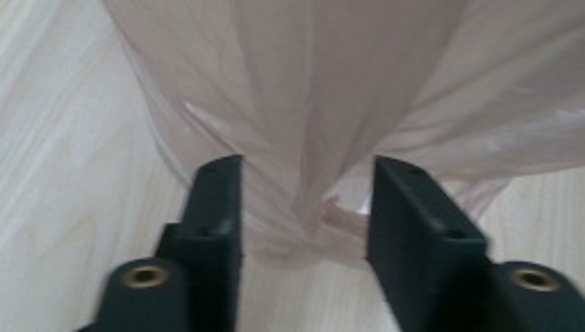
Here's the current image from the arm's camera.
I want to know how far the spot at pixel column 128, row 321 is from the camera. Use metres. Round it. Leave out the unit. Answer: 0.06
If I'm looking through this camera, how far away is the spot at pixel column 385, row 251? Use metres. Round it. Leave out the unit. Answer: 0.10
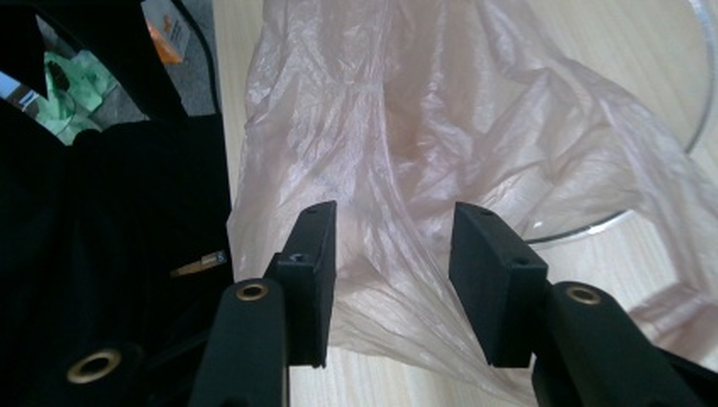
I want to know how far the spot at pixel column 143, row 204 is from the camera. Use metres. Round it. Leave out the unit. Answer: 0.38
If I'm looking through this camera, how far away is the spot at pixel column 26, row 258? Use metres. Round it. Leave out the unit. Answer: 0.27
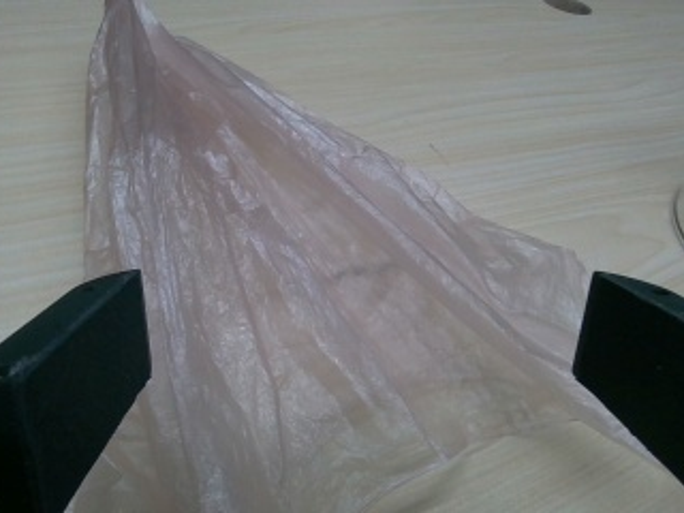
I want to know how far the bag at column 317, row 289 is from the camera. Use metres. Round it. Leave out the unit. Answer: 0.18
If I'm looking through this camera, how far away is the spot at pixel column 298, row 165? Use metres. Round it. Leave out the unit. Answer: 0.22
